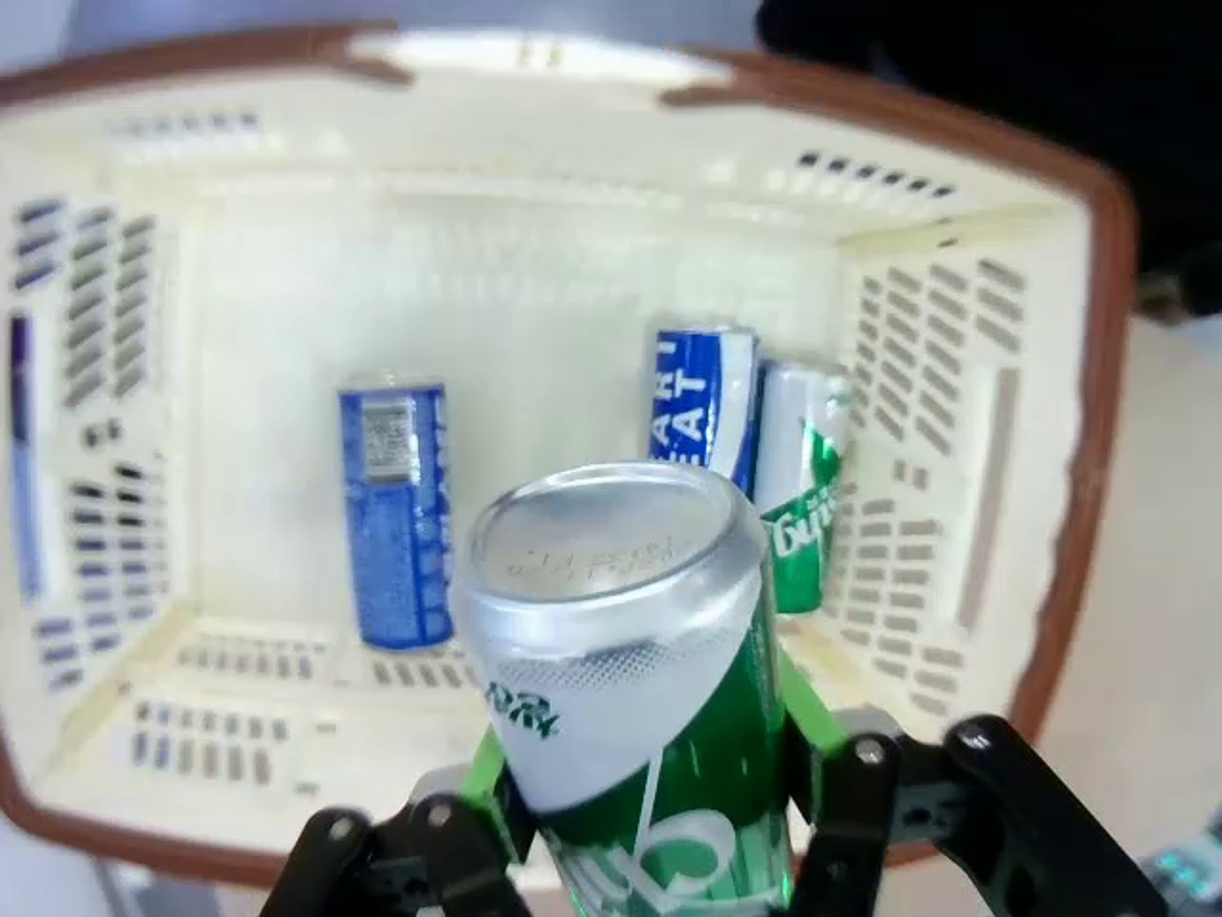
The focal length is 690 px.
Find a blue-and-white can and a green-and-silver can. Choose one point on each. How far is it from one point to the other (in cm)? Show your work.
Blue-and-white can: at (703, 405), depth ~ 31.5 cm
Green-and-silver can: at (808, 484), depth ~ 33.4 cm
Offset across the image ~ 6.6 cm
Depth offset = 33.4 - 31.5 = 1.9 cm
Total distance = sqrt(offset across the image**2 + depth offset**2) = sqrt(6.6**2 + 1.9**2) = 6.9 cm
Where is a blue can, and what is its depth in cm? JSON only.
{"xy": [398, 507], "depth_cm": 30.7}
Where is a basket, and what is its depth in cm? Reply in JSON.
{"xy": [993, 480], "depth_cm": 23.3}
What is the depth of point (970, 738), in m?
0.099
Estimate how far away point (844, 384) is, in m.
0.339
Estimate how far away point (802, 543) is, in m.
0.342
